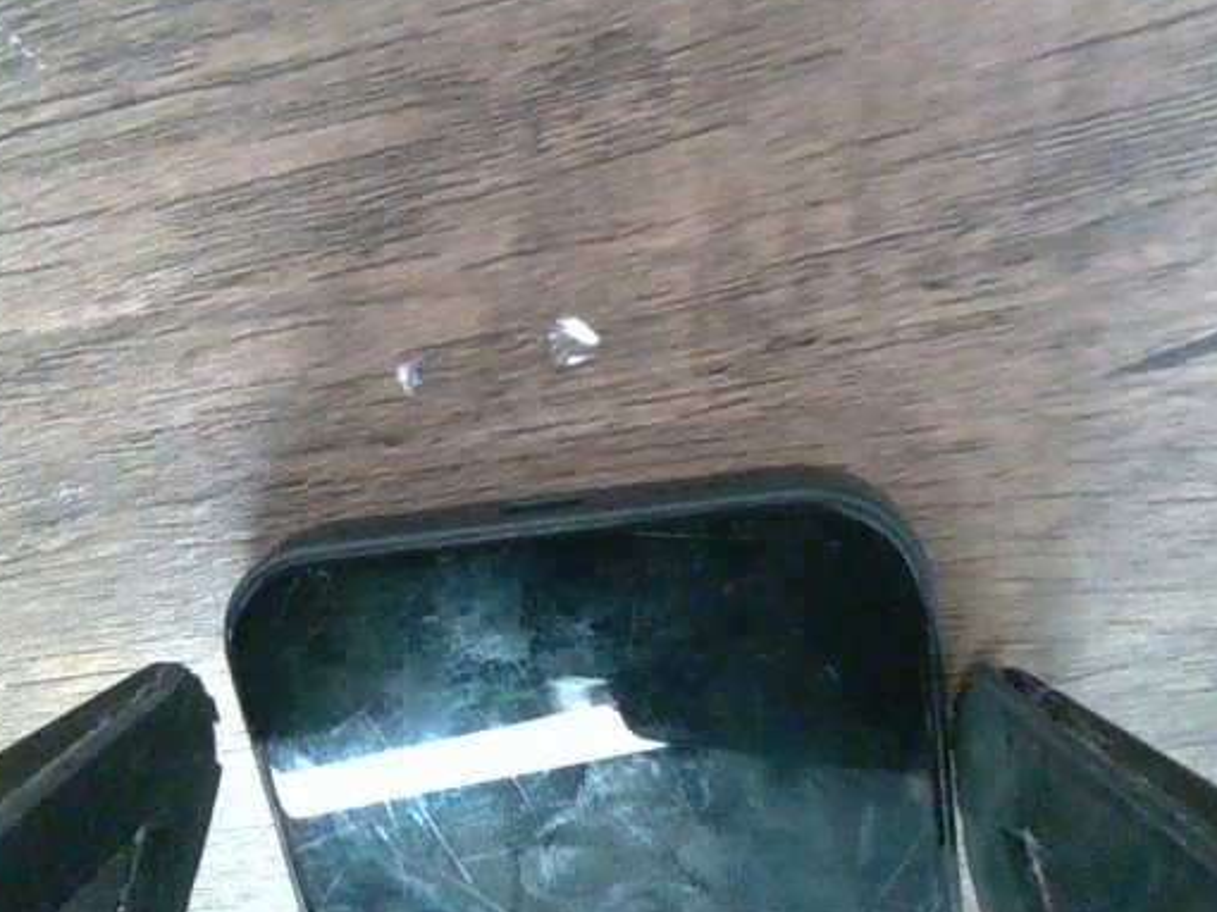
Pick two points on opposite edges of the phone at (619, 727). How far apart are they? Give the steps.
True size ≈ 6.9 cm
Edge pixels: (257, 748), (943, 709)
Size in the image = √((943 - 257)² + (748 - 709)²) = 687 px
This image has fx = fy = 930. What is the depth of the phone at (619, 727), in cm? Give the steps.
Depth = focal length · true size / size in the image = 930 · 6.9 / 687 = 9.3 cm
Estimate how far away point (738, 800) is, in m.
0.092
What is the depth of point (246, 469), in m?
0.098
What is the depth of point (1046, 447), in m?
0.087
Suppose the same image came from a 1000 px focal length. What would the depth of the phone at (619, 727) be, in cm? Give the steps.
Depth = focal length · true size / size in the image = 1000 · 6.9 / 687 = 10.0 cm
